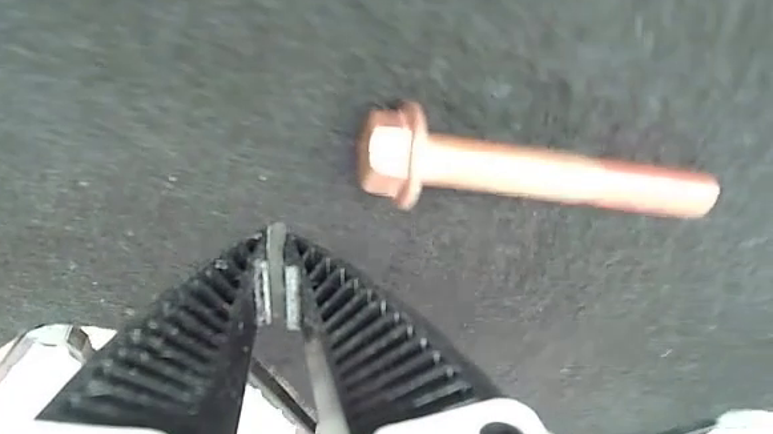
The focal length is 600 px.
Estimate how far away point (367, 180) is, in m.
0.133
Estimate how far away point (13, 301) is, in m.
0.181
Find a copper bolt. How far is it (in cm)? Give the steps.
Location: (534, 165)
Endpoints: (357, 143), (658, 216)
Size in the image = sqrt((658 - 357)^2 + (216 - 143)^2) = 310 px
Real size ≈ 7.2 cm
Depth = focal length * real size / size in the image = 600 * 7.2 / 310 = 13.9 cm
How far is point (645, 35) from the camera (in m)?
0.116
